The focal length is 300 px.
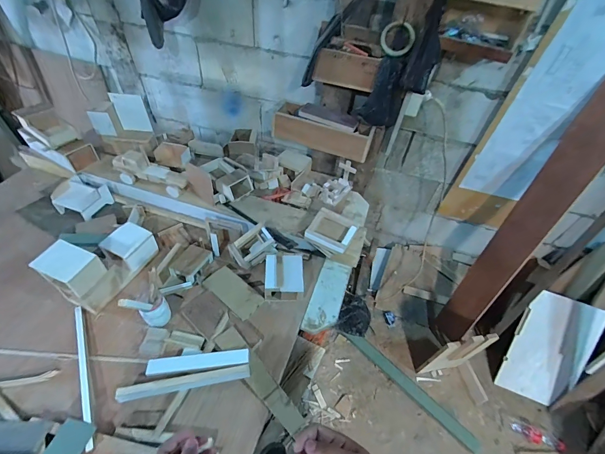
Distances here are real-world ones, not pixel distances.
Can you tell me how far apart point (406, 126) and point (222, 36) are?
2.724 ft

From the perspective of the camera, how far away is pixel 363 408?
53.76 inches

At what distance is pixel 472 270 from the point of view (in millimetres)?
1441

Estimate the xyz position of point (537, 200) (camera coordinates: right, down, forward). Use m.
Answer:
(0.920, -0.104, 1.179)

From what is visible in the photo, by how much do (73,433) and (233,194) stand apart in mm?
668

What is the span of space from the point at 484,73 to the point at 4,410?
160.5 centimetres

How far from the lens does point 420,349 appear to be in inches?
62.07

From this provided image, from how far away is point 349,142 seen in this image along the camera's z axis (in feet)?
3.67

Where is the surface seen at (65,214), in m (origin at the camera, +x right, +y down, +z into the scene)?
(-0.816, -0.041, 1.035)

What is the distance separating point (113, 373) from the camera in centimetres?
70.5

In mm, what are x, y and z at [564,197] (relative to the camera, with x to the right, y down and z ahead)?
(956, -108, 1098)

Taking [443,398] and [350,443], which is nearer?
[350,443]

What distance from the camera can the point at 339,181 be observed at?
120.0cm

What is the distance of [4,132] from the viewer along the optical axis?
1752 mm

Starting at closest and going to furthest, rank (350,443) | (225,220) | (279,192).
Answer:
(350,443)
(225,220)
(279,192)

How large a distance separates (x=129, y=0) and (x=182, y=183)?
2.779 ft

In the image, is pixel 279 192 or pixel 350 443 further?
pixel 279 192

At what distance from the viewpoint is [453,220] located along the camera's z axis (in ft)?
4.87

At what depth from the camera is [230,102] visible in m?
1.40

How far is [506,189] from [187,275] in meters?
1.29

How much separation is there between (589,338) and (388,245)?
94.2 cm

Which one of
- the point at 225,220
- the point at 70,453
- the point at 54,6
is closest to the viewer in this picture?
the point at 70,453

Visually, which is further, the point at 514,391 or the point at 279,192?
the point at 514,391
